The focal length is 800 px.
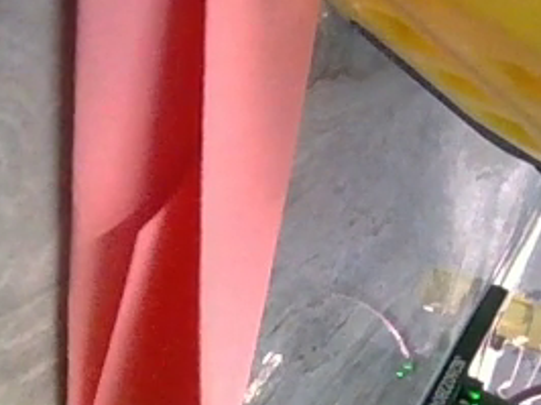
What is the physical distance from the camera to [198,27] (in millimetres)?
72

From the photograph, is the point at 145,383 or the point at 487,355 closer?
the point at 145,383

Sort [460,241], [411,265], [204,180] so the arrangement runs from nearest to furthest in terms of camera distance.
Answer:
[204,180] < [411,265] < [460,241]

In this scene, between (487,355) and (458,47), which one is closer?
(458,47)

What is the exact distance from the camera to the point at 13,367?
68 millimetres

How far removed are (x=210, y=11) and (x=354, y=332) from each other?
0.406 ft

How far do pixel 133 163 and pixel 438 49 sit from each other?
0.034 meters

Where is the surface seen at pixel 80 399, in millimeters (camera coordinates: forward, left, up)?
(77, 19, -19)

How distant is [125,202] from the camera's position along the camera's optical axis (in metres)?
0.072

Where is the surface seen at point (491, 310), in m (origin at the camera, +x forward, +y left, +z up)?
(0.440, -0.117, -0.058)

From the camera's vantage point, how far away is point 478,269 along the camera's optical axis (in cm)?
37.5

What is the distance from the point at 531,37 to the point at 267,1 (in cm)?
2.8

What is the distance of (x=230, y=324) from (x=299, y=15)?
0.125 feet

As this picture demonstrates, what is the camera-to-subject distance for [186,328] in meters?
0.085

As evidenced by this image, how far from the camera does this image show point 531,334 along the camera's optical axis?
1.751 feet

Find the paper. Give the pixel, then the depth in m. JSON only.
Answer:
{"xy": [153, 123], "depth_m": 0.071}

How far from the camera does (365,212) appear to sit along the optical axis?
158mm

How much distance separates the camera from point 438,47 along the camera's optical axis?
3.26 inches
